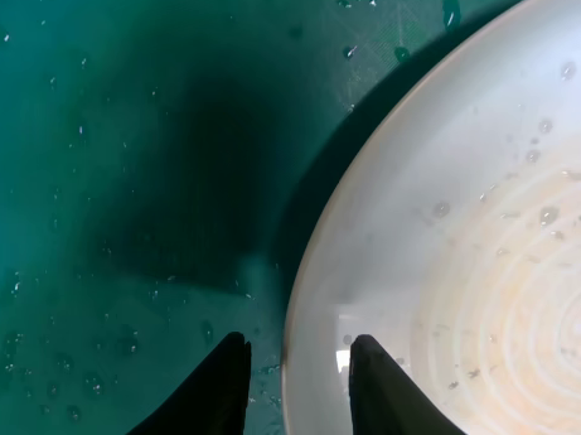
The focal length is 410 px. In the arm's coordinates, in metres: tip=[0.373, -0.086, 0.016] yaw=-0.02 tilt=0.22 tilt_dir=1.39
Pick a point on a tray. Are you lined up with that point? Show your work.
Tray: at (48, 170)
Where the gripper would land: (295, 328)
Error right in the picture ≈ -0.063 m
Error up in the picture ≈ 0.040 m
Picture right, in the arm's axes = (cos(yaw), sin(yaw)) = (cos(-0.02), sin(-0.02)) = (1.000, -0.020)
Picture up, in the arm's axes = (-sin(yaw), cos(yaw)) = (0.020, 1.000)
Move = error right × picture right + error up × picture up = -0.063 × (1.000, -0.020) + 0.040 × (0.020, 1.000) = (-0.062, 0.041) m
Target = tip + move = (0.373, -0.086) + (-0.062, 0.041) = (0.311, -0.045) m
Distance to move = √((-0.062)² + 0.041²) = 0.074 m
Lined up (within 0.02 m)? 0.074 ≥ 0.02, so no
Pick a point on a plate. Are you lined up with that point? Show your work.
Plate: at (526, 235)
Where the gripper would land: (295, 328)
Error right in the picture ≈ 0.058 m
Error up in the picture ≈ 0.025 m
Picture right, in the arm's axes = (cos(yaw), sin(yaw)) = (cos(-0.02), sin(-0.02)) = (1.000, -0.020)
Picture up, in the arm's axes = (-sin(yaw), cos(yaw)) = (0.020, 1.000)
Move = error right × picture right + error up × picture up = 0.058 × (1.000, -0.020) + 0.025 × (0.020, 1.000) = (0.059, 0.024) m
Target = tip + move = (0.373, -0.086) + (0.059, 0.024) = (0.432, -0.062) m
Distance to move = √(0.059² + 0.024²) = 0.064 m
Lined up (within 0.02 m)? 0.064 ≥ 0.02, so no
